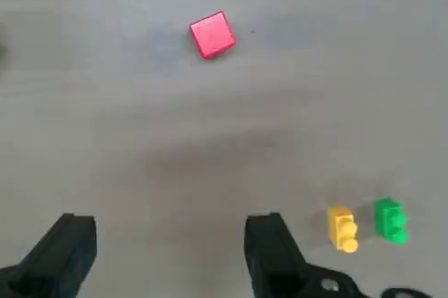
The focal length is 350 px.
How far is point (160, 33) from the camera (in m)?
0.568
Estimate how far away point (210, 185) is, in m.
0.617
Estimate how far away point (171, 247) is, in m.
0.633
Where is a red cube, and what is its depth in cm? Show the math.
Pixel: (212, 34)
Opposite edges: (204, 17), (220, 53)
Size in the image = √((220 - 204)² + (53 - 17)²) = 39 px
Real size ≈ 5.1 cm
Distance from the camera = focal length · real size / size in the image = 350 · 5.1 / 39 = 45.8 cm
